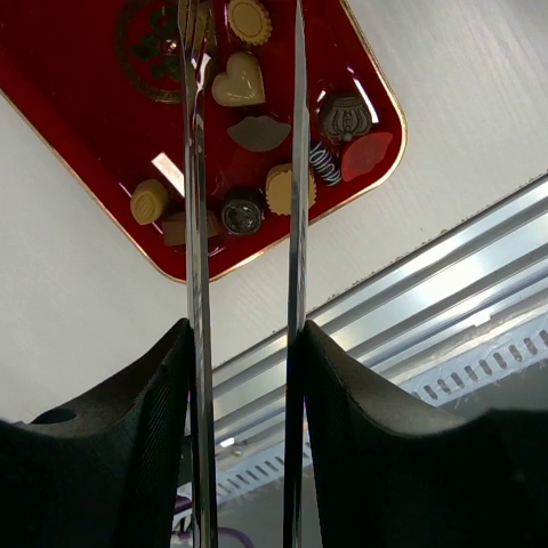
Measured against the claw, the red tray at [103, 105] lies left.
Relative to the jaws, the side-to-side position of the cream heart at [238, 86] is 0.4 centimetres left.
The cream heart at [238, 86] lies ahead of the gripper tips, along the gripper axis, by 14.0 centimetres.
